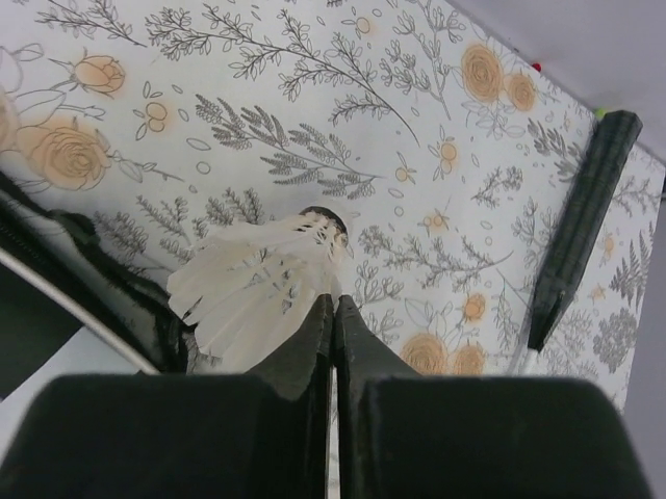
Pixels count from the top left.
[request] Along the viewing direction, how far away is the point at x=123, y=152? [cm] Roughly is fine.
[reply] I'd estimate 18 centimetres.
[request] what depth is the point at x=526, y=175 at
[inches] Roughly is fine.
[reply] Somewhere near 12 inches.
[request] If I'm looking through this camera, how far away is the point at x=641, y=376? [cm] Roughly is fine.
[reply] Around 38 centimetres.
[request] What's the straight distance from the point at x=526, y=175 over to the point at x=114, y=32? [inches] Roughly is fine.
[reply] Estimated: 11 inches.
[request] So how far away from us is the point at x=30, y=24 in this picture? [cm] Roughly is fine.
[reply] 16 centimetres.
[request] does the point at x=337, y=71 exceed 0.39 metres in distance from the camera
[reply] no
